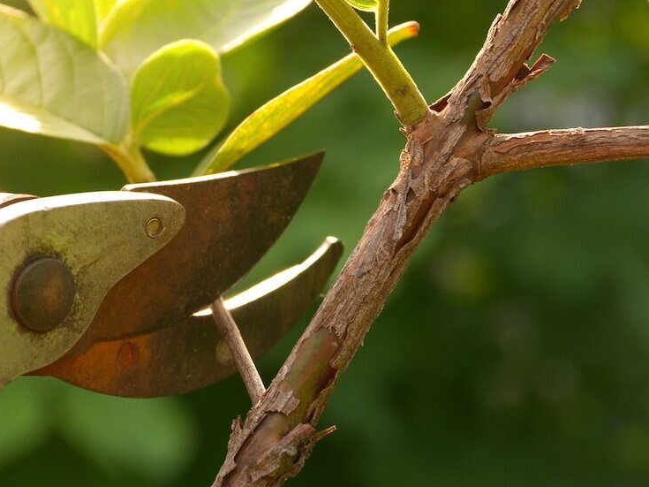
The estimated length of the curved metal blade at (199, 338) is 65 mm.
